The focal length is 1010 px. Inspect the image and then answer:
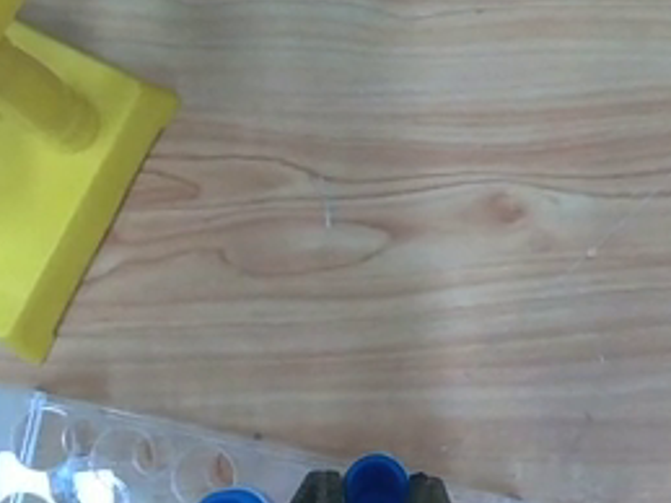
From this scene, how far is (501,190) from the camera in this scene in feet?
0.866

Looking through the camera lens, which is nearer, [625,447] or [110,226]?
[625,447]

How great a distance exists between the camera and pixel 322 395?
260 mm

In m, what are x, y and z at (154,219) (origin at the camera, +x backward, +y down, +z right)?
(-0.272, -0.008, -0.047)

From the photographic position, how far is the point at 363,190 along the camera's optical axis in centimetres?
26.8

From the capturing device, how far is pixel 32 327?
0.261 metres

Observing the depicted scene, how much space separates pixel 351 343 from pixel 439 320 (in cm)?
2.4

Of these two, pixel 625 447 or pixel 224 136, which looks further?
pixel 224 136

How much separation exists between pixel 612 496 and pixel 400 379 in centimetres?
6.2

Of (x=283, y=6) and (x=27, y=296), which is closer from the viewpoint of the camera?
(x=27, y=296)

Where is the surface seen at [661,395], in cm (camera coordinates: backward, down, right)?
(-25.1, 3.7, 8.4)

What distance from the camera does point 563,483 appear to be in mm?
250

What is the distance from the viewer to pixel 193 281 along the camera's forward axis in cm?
26.8

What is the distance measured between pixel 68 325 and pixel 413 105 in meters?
0.107

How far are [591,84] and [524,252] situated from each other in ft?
0.158

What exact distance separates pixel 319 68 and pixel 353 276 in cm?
5.6

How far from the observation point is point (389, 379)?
25.9 cm

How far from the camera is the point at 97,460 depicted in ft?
0.832

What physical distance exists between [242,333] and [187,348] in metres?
0.015

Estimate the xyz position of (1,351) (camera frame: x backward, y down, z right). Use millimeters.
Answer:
(-270, 27, -87)

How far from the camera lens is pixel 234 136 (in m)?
0.273
